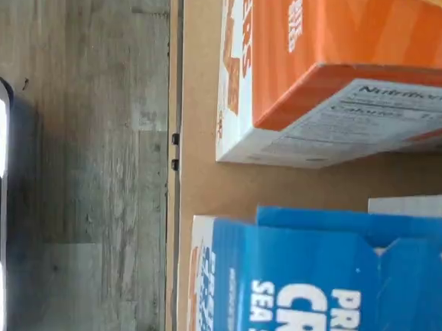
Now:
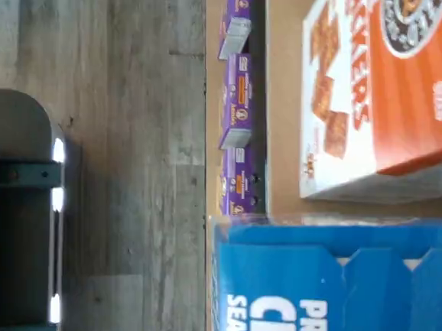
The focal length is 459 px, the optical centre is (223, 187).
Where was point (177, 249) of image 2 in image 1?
[139, 218]
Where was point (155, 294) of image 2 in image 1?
[115, 263]
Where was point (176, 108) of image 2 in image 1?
[138, 70]
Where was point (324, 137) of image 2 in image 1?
[227, 89]
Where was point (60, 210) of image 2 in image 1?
[2, 176]
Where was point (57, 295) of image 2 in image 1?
[0, 264]
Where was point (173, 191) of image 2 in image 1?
[135, 158]
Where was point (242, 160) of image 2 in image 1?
hidden
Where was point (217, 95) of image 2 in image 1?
hidden
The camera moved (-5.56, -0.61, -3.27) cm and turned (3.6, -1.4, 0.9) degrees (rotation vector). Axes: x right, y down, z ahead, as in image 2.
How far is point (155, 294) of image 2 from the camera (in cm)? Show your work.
Match in image 1: (115, 263)
Lens distortion: small
With the camera's turn undone = (115, 263) rotated by (-3.6, 1.4, -0.9) degrees = (127, 294)
Parallax in x = 127 - 155 = -28 px
Pixels from centre = 127 - 223 = -96 px
Depth = (focal length * move right - pixels from centre * move ahead) / parallax = (459 * (-5.56) - (-96) * (-3.27)) / (-28) = (-2552.04 - 313.92) / (-28) = -2865.96 / (-28) = 102.4 cm
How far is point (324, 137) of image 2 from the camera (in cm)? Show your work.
Match in image 1: (227, 89)
Lens distortion: small
With the camera's turn undone = (227, 89) rotated by (-3.6, 1.4, -0.9) degrees = (237, 119)
Parallax in x = 237 - 324 = -87 px
Pixels from centre = 237 - 223 = 14 px
Depth = (focal length * move right - pixels from centre * move ahead) / parallax = (459 * (-5.56) - 14 * (-3.27)) / (-87) = (-2552.04 - (-45.78)) / (-87) = -2506.26 / (-87) = 28.8 cm
